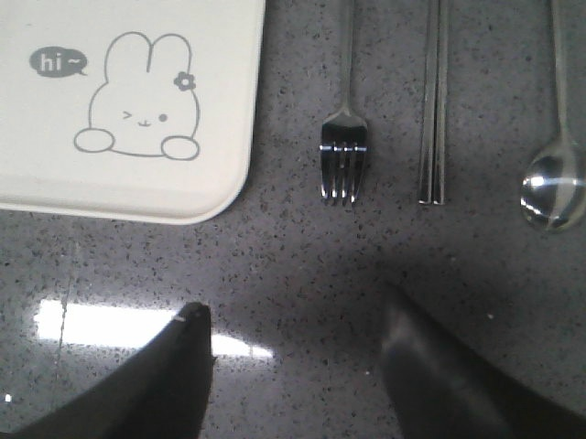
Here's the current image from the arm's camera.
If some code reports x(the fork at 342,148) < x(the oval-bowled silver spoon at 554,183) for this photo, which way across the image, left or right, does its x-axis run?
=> right
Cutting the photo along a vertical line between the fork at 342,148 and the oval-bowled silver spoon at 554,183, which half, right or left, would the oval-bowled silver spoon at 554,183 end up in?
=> right
